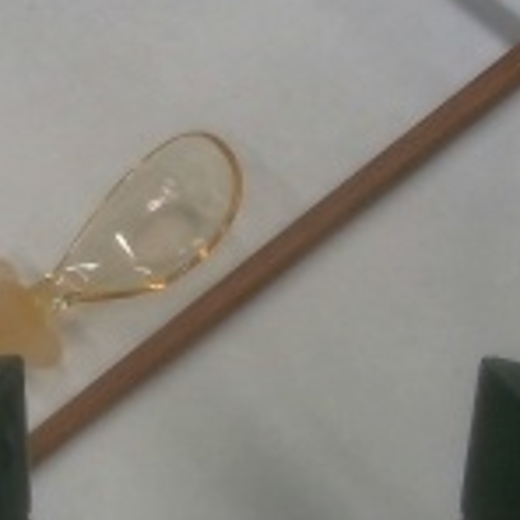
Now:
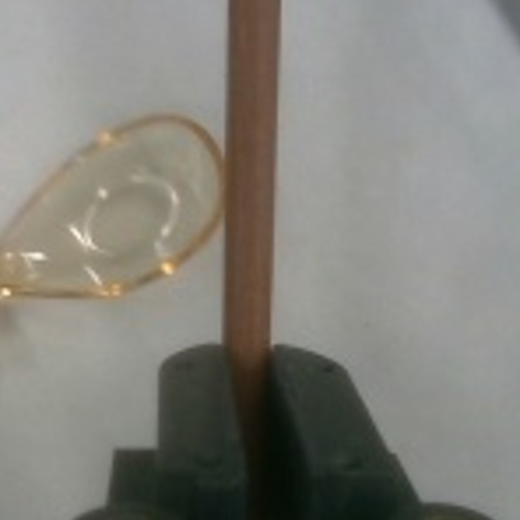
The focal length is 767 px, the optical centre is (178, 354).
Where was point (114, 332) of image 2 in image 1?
[170, 316]
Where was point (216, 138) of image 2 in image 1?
[230, 145]
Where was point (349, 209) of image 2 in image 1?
[358, 179]
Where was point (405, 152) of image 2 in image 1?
[397, 125]
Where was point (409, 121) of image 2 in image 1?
[395, 100]
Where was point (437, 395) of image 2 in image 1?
[477, 323]
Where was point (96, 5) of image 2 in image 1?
[115, 65]
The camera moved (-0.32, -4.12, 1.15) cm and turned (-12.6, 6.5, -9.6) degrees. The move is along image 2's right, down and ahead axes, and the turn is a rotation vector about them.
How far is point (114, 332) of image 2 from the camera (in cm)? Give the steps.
Same point in image 1: (170, 316)
Lens distortion: small
Corrected for the turn = (170, 316) rotated by (12.6, -6.5, 9.6) degrees = (102, 134)
Shift in y = 134 - 332 = -198 px
Pixels from centre = 134 - 354 = -220 px
Depth = (focal length * move down - pixels from centre * move ahead) / shift = (767 * (-4.12) - (-220) * 1.15) / (-198) = (-3160.04 - (-253)) / (-198) = -2907.04 / (-198) = 14.7 cm
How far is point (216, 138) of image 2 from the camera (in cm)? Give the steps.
Same point in image 1: (230, 145)
Lens distortion: small
Corrected for the turn = (230, 145) rotated by (12.6, -6.5, 9.6) degrees = (196, -44)
Shift in y = -44 - 138 = -182 px
Pixels from centre = -44 - 354 = -398 px
Depth = (focal length * move down - pixels from centre * move ahead) / shift = (767 * (-4.12) - (-398) * 1.15) / (-182) = (-3160.04 - (-457.7)) / (-182) = -2702.34 / (-182) = 14.8 cm
